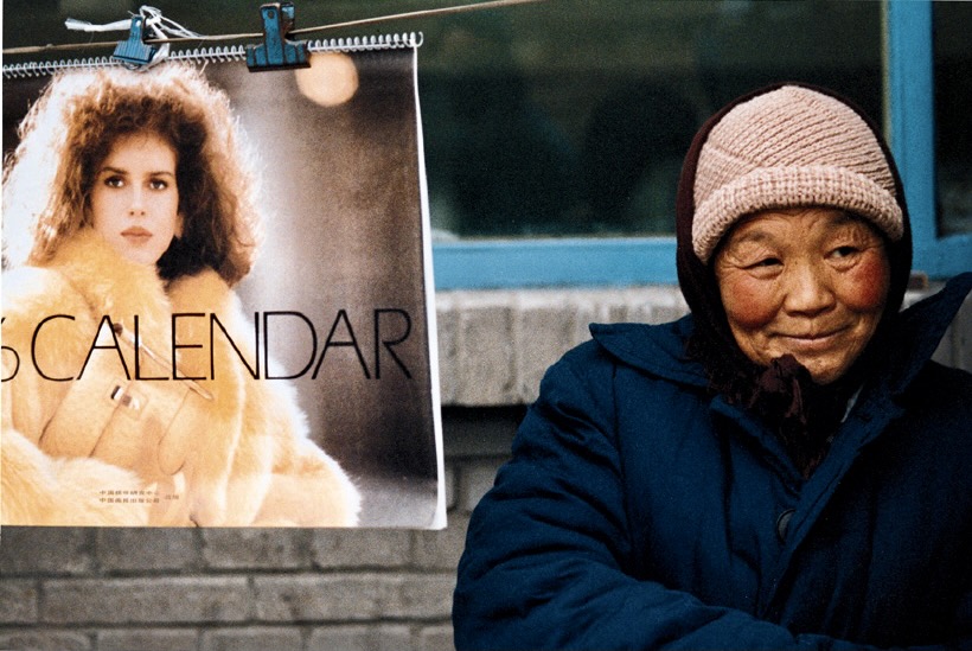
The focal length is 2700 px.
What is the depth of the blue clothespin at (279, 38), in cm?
255.9
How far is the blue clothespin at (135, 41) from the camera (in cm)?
258.0
